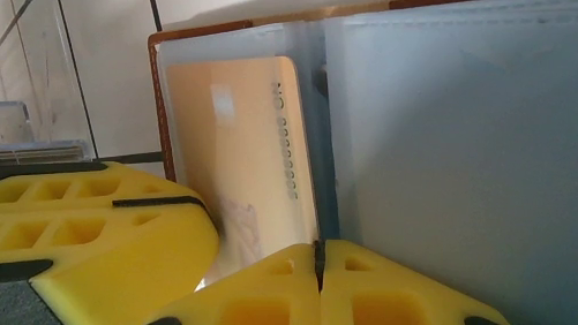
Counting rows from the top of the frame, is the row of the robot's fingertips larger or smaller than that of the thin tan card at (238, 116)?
Larger.

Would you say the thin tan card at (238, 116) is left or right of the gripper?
Left.

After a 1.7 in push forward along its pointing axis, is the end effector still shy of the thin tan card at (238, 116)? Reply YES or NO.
NO.

